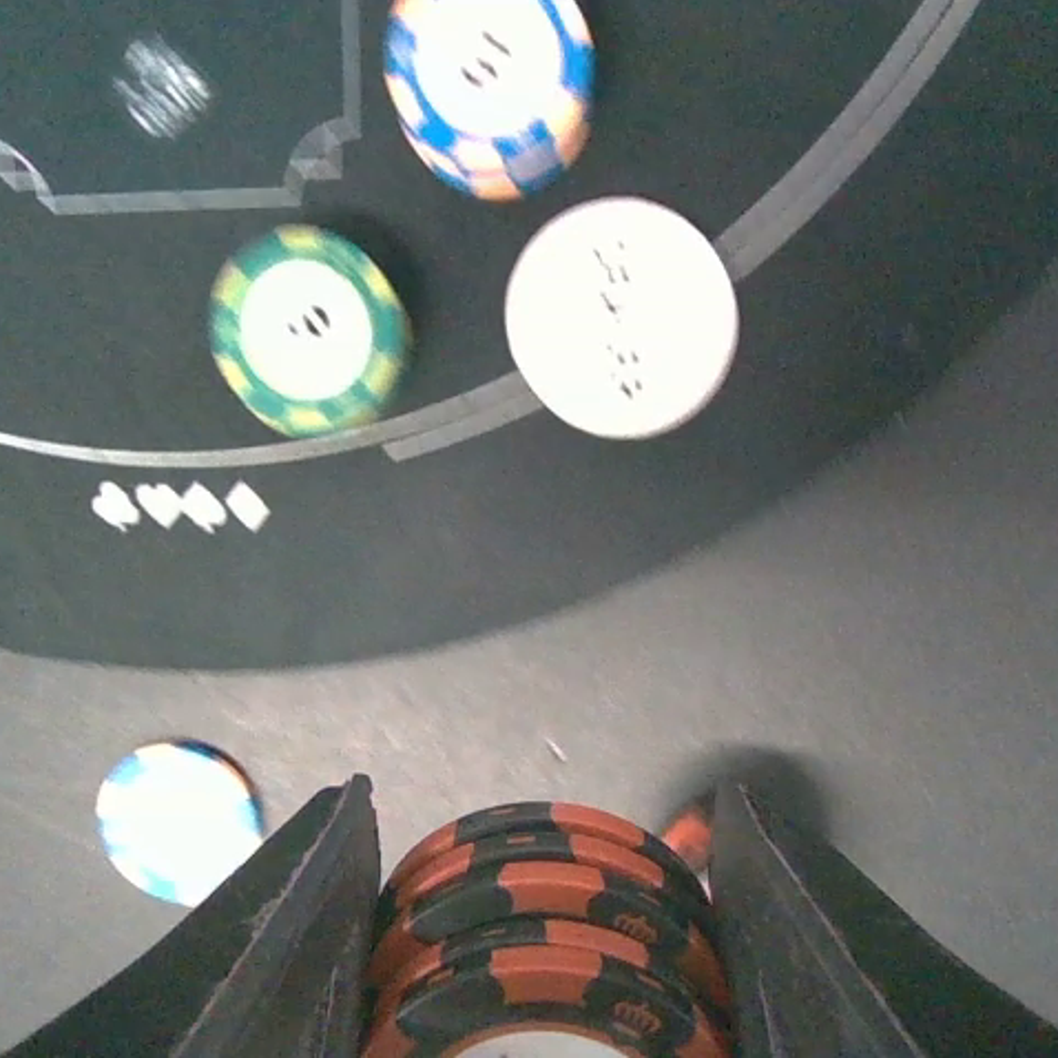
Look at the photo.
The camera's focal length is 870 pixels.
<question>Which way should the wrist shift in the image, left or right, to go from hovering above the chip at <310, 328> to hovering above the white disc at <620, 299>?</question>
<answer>Right.</answer>
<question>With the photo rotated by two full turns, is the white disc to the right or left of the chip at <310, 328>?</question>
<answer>Right.</answer>
